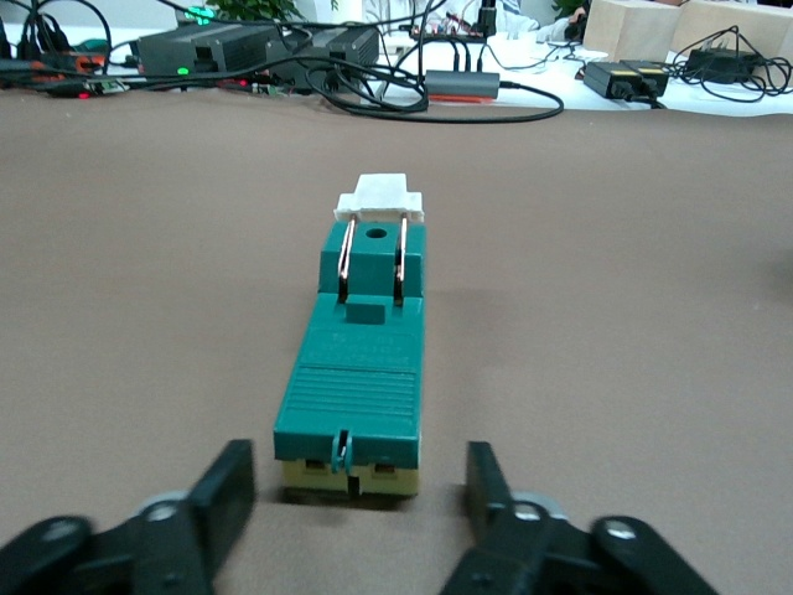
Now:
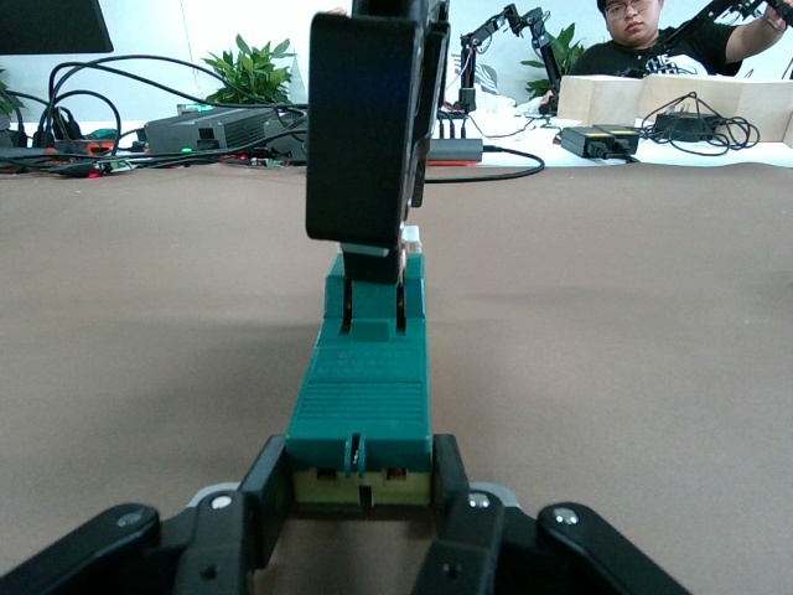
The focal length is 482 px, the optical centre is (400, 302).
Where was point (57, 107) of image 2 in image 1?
[41, 13]
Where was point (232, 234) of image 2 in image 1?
[229, 176]
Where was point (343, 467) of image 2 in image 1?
[330, 462]
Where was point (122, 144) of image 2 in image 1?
[114, 58]
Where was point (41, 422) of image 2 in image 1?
[33, 384]
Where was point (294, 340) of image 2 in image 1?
[289, 304]
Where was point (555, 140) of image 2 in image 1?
[578, 76]
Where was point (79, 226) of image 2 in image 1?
[70, 158]
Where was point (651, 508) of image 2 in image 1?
[634, 511]
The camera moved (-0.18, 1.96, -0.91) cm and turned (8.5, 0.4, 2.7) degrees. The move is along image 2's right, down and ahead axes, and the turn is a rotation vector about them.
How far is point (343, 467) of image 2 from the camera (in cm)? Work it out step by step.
Same point in image 1: (330, 462)
Lens distortion: small
With the camera's turn undone = (330, 462) rotated by (-8.5, -0.4, -2.7) degrees = (332, 550)
Disparity in y = 550 − 467 = 83 px
Pixels from centre = 550 − 302 = 248 px
Depth = (focal length × move down − pixels from centre × move ahead) / disparity = (482 × 1.96 − 248 × (-0.91)) / 83 = (944.72 − (-225.68)) / 83 = 1170.4 / 83 = 14.1 cm
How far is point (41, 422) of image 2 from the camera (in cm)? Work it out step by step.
Same point in image 1: (33, 384)
Lens distortion: small
With the camera's turn undone = (33, 384) rotated by (-8.5, -0.4, -2.7) degrees = (19, 479)
Disparity in y = 479 − 422 = 57 px
Pixels from centre = 479 − 302 = 177 px
Depth = (focal length × move down − pixels from centre × move ahead) / disparity = (482 × 1.96 − 177 × (-0.91)) / 57 = (944.72 − (-161.07)) / 57 = 1105.79 / 57 = 19.4 cm
